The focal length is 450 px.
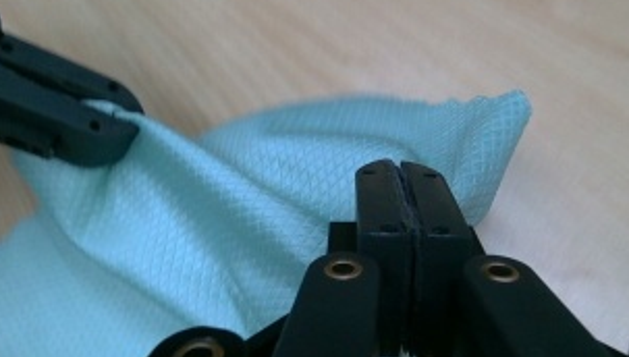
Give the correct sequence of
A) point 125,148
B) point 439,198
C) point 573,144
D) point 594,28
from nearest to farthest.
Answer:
point 439,198 < point 125,148 < point 573,144 < point 594,28

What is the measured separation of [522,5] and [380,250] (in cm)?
18.7

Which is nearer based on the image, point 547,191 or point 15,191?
point 547,191

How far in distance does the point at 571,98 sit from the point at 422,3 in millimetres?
86

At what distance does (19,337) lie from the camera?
0.558 feet

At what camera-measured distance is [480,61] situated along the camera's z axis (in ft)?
0.65

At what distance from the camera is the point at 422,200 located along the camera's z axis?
0.09 meters

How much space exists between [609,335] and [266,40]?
0.616 feet

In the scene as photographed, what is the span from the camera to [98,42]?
9.34 inches

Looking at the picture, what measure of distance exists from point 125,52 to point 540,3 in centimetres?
20.4

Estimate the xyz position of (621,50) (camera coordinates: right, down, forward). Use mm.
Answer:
(138, -57, 189)

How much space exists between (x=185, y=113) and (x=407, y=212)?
0.487ft

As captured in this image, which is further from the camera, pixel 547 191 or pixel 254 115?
pixel 254 115

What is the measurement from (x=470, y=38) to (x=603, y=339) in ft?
0.45

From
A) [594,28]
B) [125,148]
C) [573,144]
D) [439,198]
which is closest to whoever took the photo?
[439,198]

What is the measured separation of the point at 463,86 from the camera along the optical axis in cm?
19.3

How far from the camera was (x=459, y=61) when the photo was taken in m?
0.20

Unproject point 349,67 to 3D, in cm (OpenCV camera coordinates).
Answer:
(1.7, -5.1, 20.7)

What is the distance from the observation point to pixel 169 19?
238 mm

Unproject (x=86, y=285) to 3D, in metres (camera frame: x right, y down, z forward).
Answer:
(-0.084, 0.040, 0.175)

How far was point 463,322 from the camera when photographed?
7.1 cm

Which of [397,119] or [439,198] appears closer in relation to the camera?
[439,198]

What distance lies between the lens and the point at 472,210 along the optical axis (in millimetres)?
148
